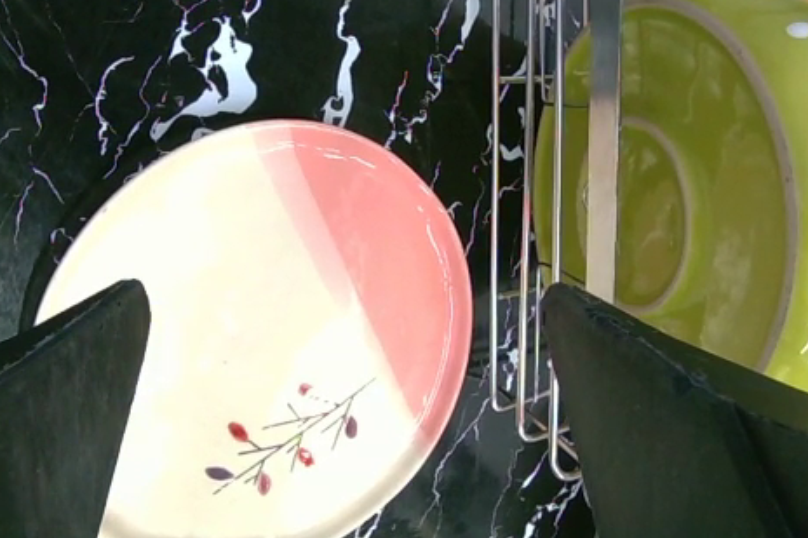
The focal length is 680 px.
The lime-green plate seen at (765, 180) is positioned to the gripper's right.
The lateral offset of the pink plate seen at (296, 260) from the gripper fingertips is 2.7 centimeters to the left.
